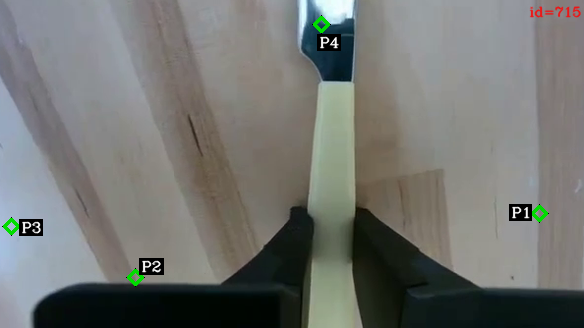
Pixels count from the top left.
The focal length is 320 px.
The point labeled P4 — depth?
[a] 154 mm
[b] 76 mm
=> b
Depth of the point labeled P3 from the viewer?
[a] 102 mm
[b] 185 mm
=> a
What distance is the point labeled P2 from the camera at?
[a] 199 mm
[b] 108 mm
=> b
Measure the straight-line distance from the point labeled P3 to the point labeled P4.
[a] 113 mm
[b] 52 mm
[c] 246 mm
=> a
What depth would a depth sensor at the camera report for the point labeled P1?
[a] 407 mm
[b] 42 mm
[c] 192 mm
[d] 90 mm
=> d
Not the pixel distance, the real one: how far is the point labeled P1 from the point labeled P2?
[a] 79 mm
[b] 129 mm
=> b
